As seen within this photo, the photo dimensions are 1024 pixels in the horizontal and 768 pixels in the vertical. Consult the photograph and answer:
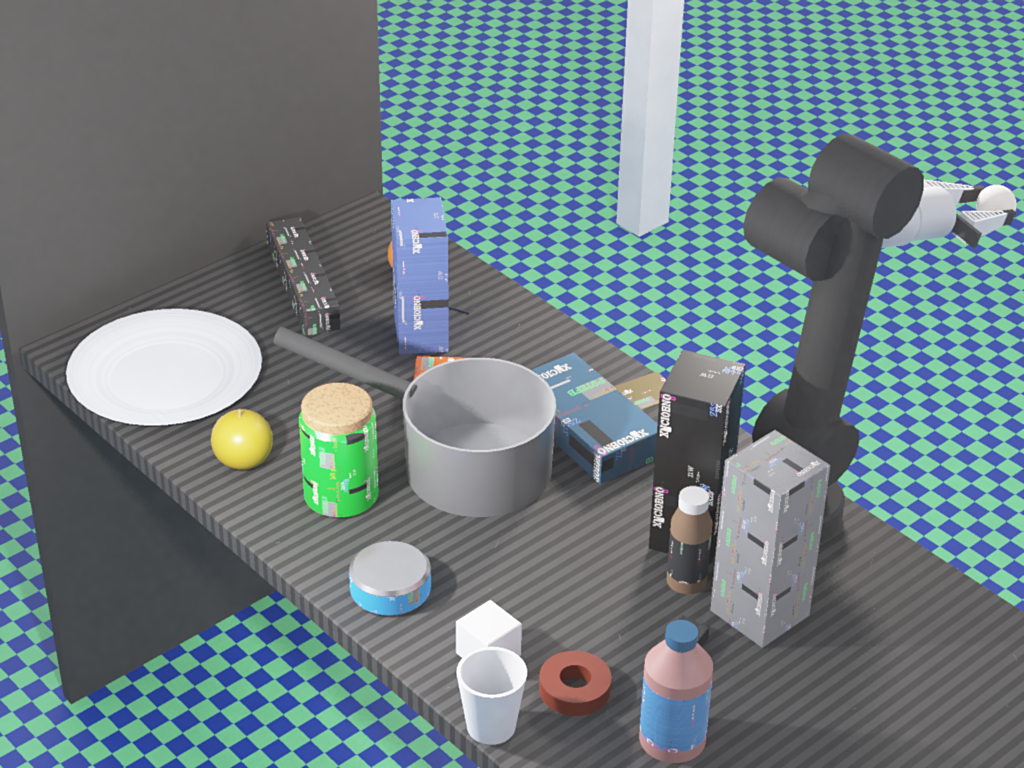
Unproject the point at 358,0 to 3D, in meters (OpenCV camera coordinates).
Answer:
(-0.196, -0.489, 2.592)

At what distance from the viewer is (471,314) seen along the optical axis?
2.551 metres

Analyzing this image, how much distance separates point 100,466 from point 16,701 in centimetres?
41.5

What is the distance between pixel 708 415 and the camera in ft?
6.792

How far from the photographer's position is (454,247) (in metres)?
2.671

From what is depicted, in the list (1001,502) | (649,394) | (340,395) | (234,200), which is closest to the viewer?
(340,395)

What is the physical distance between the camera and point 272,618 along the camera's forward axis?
2.995 meters

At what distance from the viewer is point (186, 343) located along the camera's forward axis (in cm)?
248.7

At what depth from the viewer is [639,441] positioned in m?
2.292

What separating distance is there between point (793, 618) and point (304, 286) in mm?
784

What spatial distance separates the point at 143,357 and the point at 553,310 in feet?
1.680

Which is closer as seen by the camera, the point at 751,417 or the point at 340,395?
the point at 340,395

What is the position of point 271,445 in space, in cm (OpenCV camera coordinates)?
(-27.2, 6.9, 229.5)

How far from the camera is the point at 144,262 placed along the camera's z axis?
100.62 inches

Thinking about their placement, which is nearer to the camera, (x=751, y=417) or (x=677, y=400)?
(x=677, y=400)

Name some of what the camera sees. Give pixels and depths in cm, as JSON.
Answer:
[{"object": "can", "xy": [390, 578], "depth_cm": 211.3}, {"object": "cup", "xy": [491, 692], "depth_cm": 200.1}]

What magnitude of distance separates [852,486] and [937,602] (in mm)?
1111

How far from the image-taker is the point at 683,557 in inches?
83.51
